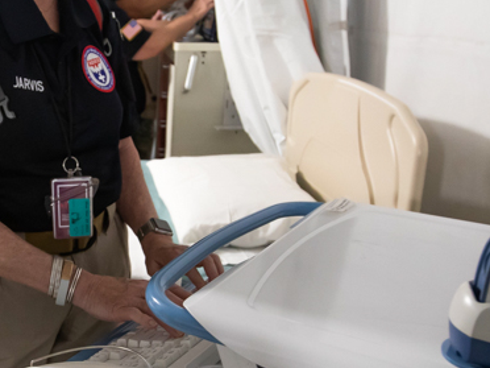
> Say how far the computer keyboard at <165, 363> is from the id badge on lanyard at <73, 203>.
0.35 m
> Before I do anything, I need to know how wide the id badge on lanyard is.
0.07 m
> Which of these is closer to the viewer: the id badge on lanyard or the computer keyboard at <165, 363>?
The computer keyboard
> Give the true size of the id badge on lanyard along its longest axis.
0.13 m
